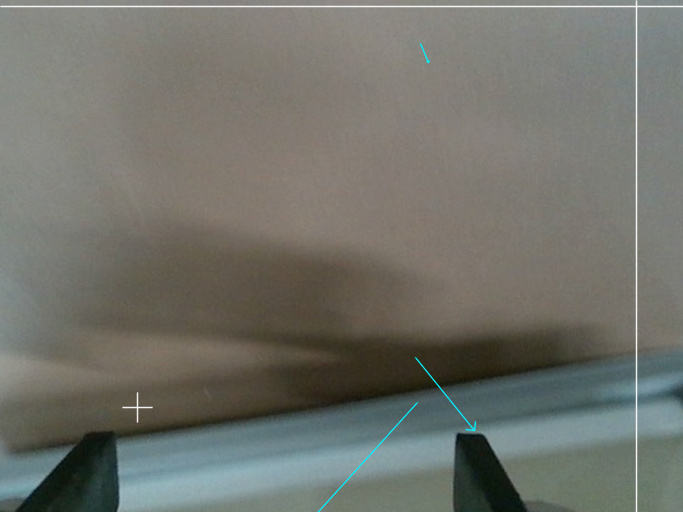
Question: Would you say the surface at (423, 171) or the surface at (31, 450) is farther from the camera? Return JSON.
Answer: {"estimate": "surface at (31, 450)"}

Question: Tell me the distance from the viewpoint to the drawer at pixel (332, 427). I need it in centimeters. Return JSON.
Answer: {"estimate_cm": 19.4}

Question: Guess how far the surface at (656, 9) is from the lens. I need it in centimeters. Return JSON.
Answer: {"estimate_cm": 13.6}

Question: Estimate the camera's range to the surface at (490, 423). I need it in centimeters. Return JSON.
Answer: {"estimate_cm": 19.0}

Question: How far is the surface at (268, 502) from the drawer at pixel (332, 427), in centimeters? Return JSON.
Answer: {"estimate_cm": 3.4}

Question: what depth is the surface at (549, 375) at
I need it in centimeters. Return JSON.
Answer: {"estimate_cm": 19.7}

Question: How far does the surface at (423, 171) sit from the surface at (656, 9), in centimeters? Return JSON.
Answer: {"estimate_cm": 6.6}

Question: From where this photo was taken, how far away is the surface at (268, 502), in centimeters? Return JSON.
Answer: {"estimate_cm": 19.6}

